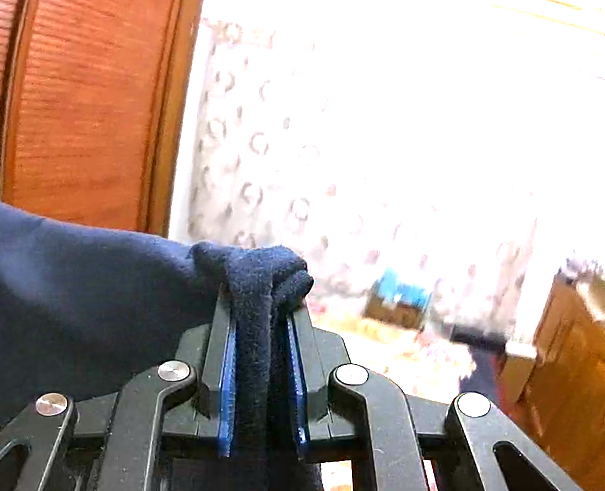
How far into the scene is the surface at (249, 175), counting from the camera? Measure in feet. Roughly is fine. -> 8 ft.
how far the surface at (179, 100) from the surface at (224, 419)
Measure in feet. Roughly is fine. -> 8 ft.
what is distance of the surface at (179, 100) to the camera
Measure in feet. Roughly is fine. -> 8 ft.
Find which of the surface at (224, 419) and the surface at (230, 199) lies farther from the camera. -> The surface at (230, 199).
